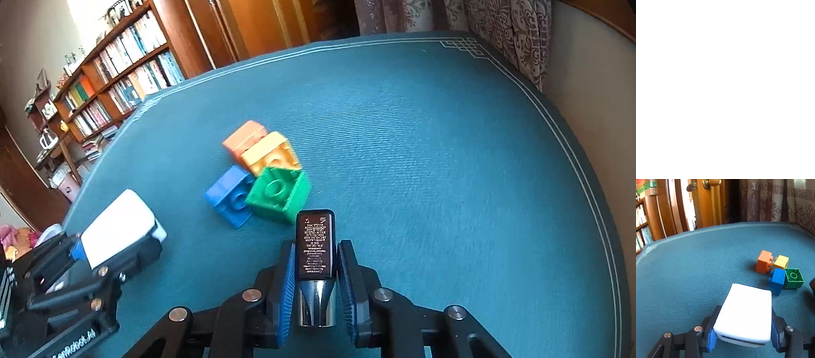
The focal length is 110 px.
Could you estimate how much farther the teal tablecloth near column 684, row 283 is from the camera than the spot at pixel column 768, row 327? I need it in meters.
0.128 m.
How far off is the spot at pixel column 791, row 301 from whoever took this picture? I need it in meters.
0.139 m.
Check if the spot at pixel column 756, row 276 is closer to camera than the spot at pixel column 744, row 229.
Yes.
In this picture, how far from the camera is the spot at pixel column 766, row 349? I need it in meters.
0.096 m.
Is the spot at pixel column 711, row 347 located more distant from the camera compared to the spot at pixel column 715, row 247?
No.
